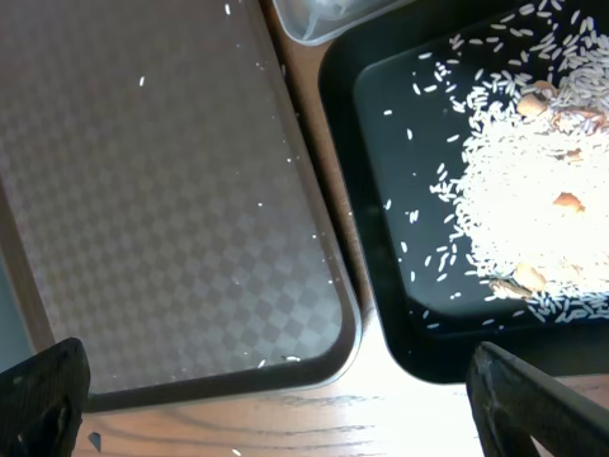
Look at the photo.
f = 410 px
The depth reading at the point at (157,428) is 337mm.
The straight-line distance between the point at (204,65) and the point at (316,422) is 258mm.
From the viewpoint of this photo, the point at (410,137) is 241mm away.
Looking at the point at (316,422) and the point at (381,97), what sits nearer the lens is the point at (381,97).
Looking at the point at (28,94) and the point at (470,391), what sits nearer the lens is the point at (470,391).
